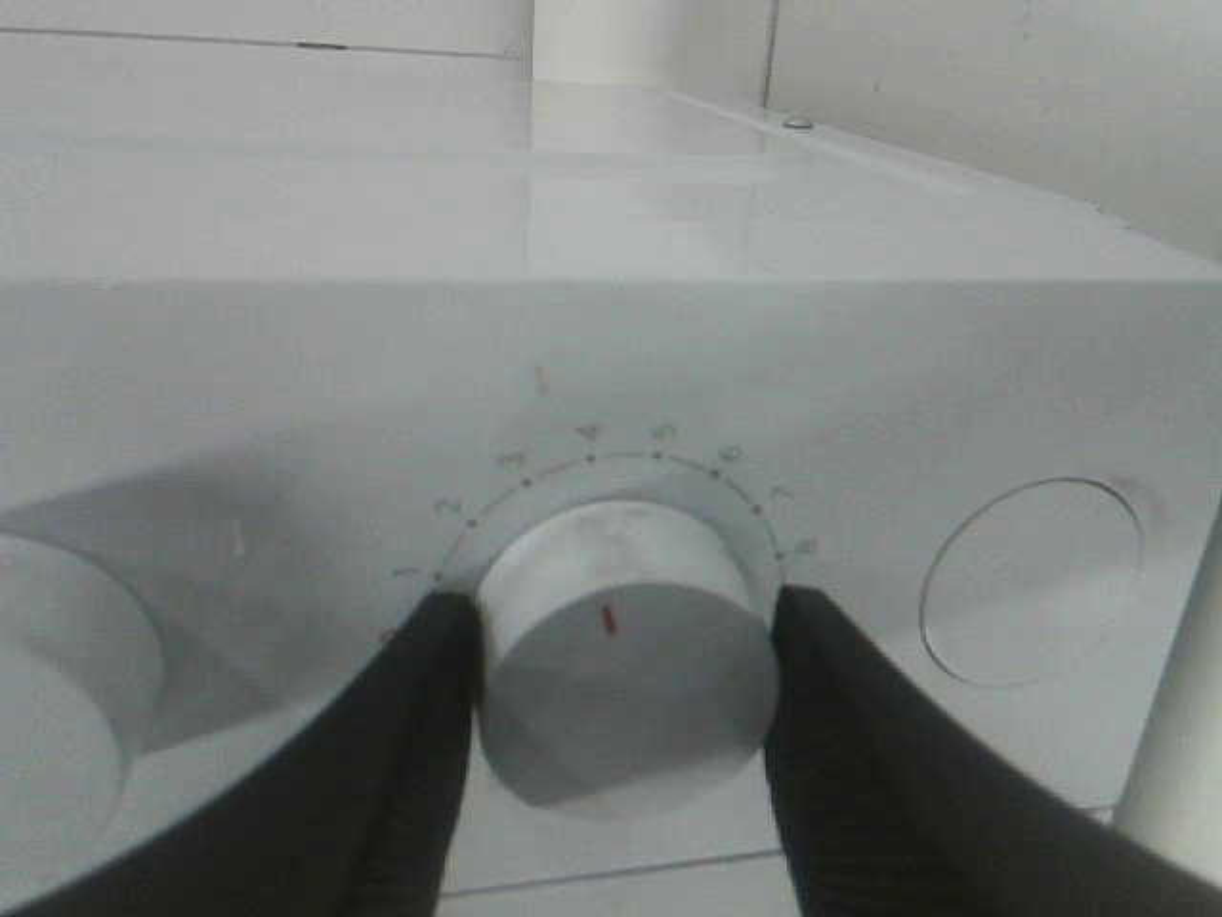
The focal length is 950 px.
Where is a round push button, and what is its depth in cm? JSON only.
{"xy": [1032, 583], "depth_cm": 13.3}
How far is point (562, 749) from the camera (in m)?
0.11
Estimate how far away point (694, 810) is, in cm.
14.3
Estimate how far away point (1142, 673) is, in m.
0.14
